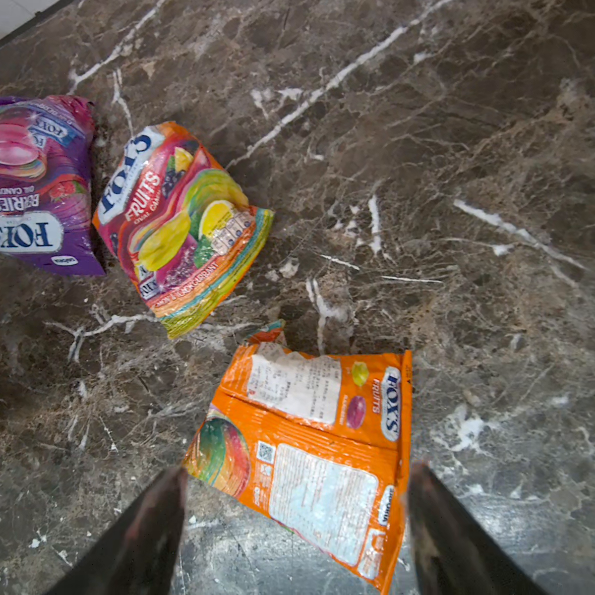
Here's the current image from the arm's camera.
Getting the purple pouch seen at <25, 189> to the orange pouch seen at <303, 437> means moving it which way on screen, right or left?
A: right
B: left

A

The purple pouch seen at <25, 189> is where the orange pouch seen at <303, 437> needs to go. Does it have to move closer to the camera or farther from the camera?
A: closer
B: farther

B

To get the purple pouch seen at <25, 189> to the orange pouch seen at <303, 437>, which way does it have to go in the frame: down or up?
A: down
B: up

A

